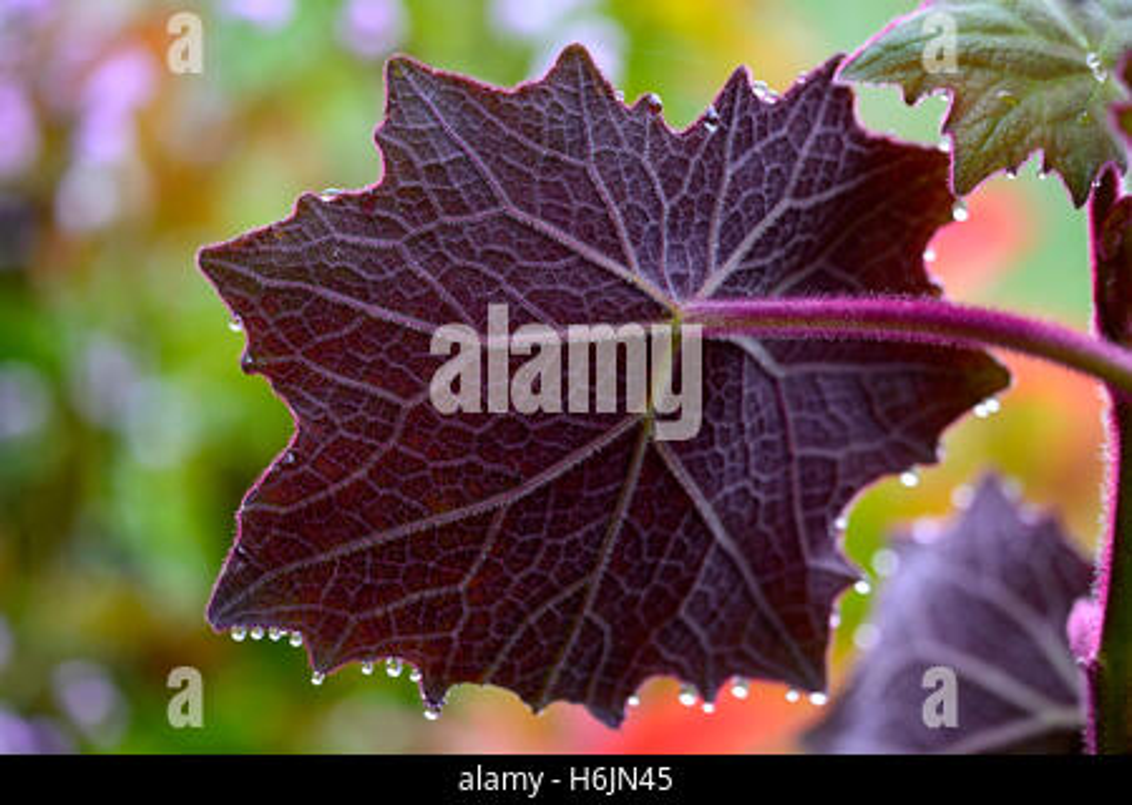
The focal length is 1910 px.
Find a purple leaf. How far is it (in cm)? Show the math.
Location: (572, 484)
Endpoints: (225, 567), (949, 212)
Span in the image = sqrt((949 - 225)**2 + (567 - 212)**2) = 806 px
Physical span ~ 7.3 cm
Distance = focal length * physical span / span in the image = 1910 * 7.3 / 806 = 17.3 cm
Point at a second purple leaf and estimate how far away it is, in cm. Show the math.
Location: (969, 642)
Endpoints: (889, 753), (1057, 524)
Span in the image = sqrt((1057 - 889)**2 + (753 - 524)**2) = 284 px
Physical span ~ 3.3 cm
Distance = focal length * physical span / span in the image = 1910 * 3.3 / 284 = 22.2 cm
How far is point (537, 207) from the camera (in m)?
0.17
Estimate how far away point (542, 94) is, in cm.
16.9
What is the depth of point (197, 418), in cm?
30.3
